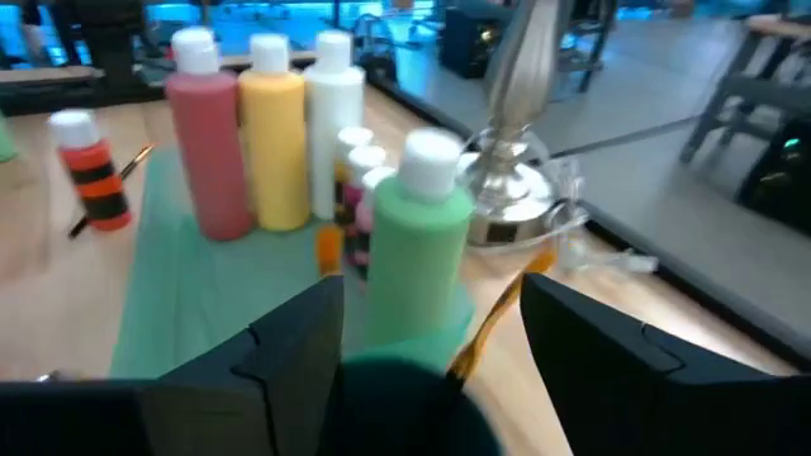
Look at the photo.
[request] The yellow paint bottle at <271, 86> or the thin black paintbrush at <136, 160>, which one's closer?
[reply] yellow paint bottle
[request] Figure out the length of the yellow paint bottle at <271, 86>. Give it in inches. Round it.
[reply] 6
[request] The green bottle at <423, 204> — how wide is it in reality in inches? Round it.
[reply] 2
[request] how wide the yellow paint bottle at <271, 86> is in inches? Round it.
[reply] 2
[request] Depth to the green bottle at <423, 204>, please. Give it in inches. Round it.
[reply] 7
